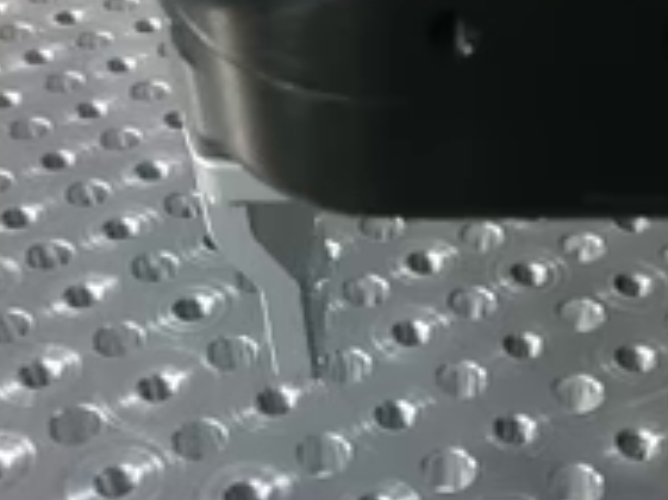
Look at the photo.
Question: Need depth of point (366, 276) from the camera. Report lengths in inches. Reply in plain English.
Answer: Seen from the camera, point (366, 276) lies at a depth of 8.1 inches.

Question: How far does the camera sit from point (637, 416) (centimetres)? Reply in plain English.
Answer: In this image, the depth of point (637, 416) is roughly 17.6 centimetres.

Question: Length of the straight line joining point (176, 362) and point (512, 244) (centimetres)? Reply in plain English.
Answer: Straight-line distance, point (176, 362) to point (512, 244): 6.9 centimetres.

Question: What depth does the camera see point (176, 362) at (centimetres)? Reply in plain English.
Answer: Relative to the camera, point (176, 362) sits at a depth of 18.9 centimetres.

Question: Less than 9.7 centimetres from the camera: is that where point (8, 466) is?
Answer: No.

